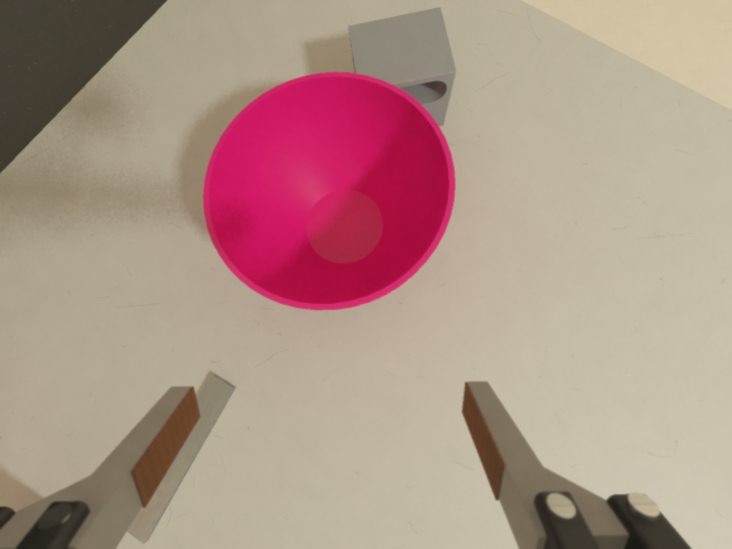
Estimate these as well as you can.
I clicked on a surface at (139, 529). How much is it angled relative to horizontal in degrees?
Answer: 0
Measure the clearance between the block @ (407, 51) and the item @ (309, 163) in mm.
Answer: 9
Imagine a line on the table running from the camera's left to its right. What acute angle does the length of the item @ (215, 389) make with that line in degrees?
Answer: 62
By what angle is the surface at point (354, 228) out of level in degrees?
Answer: 0
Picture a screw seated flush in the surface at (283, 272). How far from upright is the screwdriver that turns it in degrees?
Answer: 60
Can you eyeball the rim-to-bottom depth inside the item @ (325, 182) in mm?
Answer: 97
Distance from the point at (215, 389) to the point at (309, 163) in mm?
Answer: 236
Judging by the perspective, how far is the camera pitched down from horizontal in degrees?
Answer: 78
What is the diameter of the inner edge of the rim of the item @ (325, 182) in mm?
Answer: 180
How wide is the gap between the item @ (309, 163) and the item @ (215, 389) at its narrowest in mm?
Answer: 118
